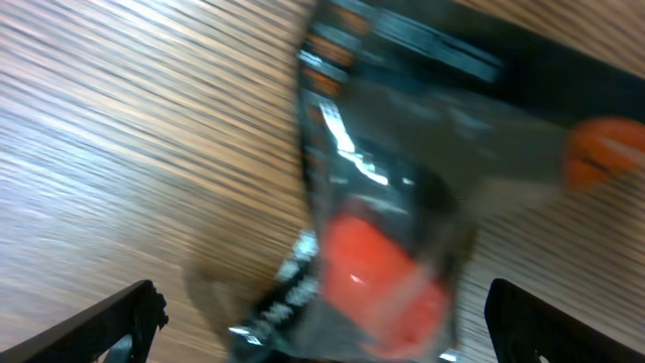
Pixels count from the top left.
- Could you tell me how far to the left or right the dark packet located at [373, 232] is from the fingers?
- 14 mm right, approximately.
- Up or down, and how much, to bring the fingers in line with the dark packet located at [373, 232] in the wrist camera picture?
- Moving 21 mm up aligns it.
